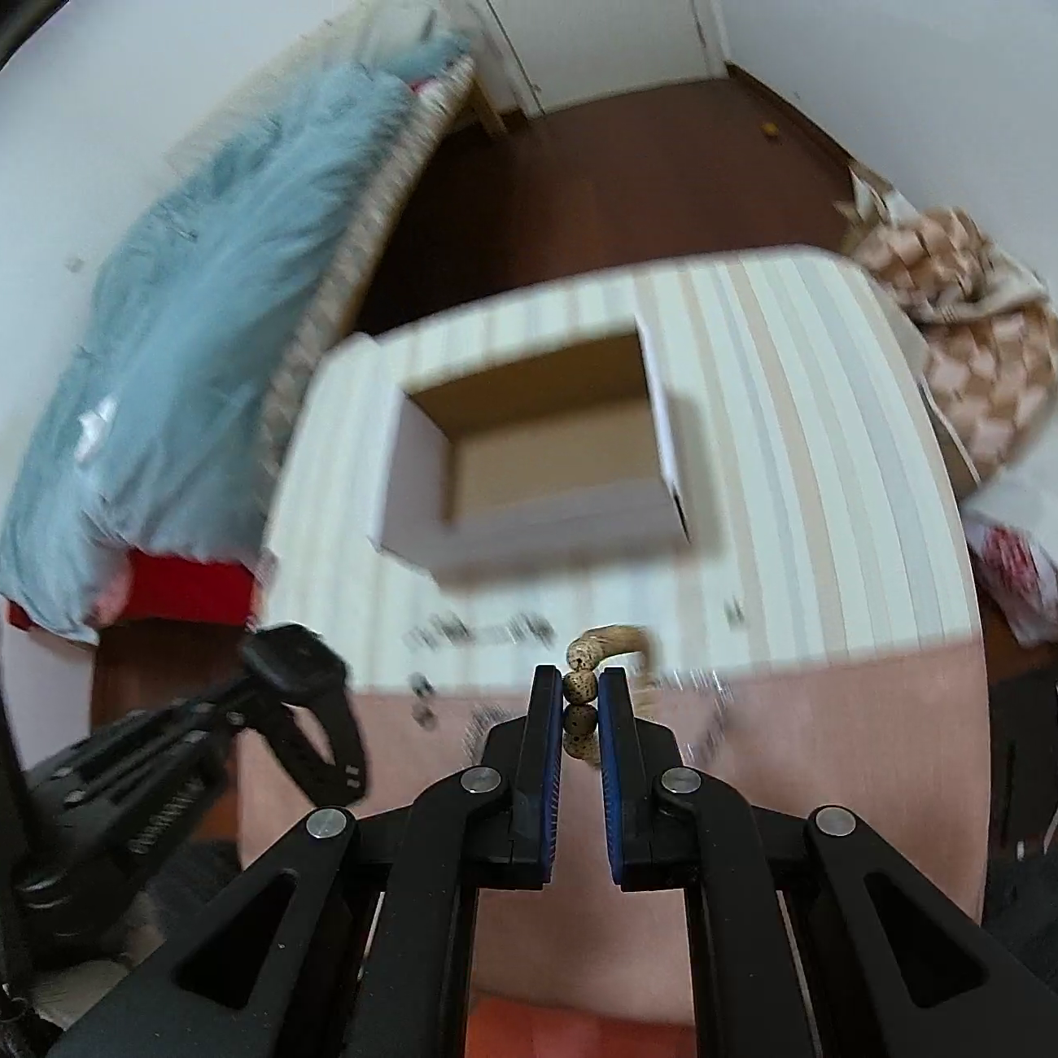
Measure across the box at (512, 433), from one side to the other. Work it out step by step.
Actual size ≈ 14.1 cm
Edges: (502, 363), (533, 565)
Size in the image = √((533 − 502)² + (565 − 363)²) = 204 px
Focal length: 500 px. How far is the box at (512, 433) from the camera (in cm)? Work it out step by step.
Distance from the camera = focal length × actual size / size in the image = 500 × 14.1 / 204 = 34.6 cm
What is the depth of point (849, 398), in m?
0.300
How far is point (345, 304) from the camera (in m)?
0.624
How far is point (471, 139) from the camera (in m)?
1.667
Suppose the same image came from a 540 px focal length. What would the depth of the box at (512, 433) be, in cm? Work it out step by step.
Distance from the camera = focal length × actual size / size in the image = 540 × 14.1 / 204 = 37.3 cm
